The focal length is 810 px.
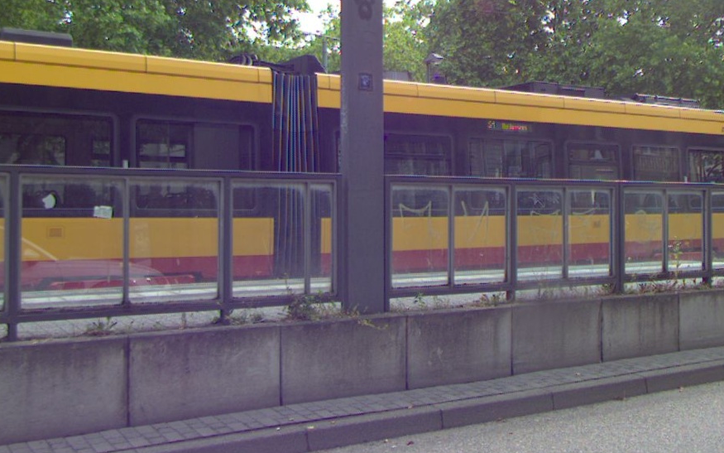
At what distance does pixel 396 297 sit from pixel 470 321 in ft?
1.95

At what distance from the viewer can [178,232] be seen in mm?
10976

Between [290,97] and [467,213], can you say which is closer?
[290,97]

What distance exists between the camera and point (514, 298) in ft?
21.0

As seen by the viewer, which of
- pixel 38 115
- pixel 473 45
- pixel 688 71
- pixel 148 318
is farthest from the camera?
pixel 473 45

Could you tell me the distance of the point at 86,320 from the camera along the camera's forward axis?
4.95 m

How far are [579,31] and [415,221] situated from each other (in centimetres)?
4755

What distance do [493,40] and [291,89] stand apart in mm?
44035

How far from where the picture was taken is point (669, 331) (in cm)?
738

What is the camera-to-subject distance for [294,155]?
39.6 feet

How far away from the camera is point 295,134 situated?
12.1m

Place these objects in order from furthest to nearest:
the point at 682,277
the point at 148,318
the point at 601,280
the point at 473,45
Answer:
the point at 473,45 → the point at 682,277 → the point at 601,280 → the point at 148,318

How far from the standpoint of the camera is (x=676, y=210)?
1684cm

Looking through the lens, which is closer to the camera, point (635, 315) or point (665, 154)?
point (635, 315)

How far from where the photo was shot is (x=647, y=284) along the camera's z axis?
24.3 ft

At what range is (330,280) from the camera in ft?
18.5

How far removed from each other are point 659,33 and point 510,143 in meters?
30.6

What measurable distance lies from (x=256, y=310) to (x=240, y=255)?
6.04m

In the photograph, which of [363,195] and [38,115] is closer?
[363,195]

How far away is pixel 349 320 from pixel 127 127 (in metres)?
6.14

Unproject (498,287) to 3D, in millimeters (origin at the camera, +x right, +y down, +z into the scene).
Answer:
(1082, 468, 6601)

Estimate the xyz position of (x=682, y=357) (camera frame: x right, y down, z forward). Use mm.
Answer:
(2691, 1052, 7040)

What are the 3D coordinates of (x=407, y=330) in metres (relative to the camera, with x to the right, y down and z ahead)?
(0.31, 0.70, 5.80)
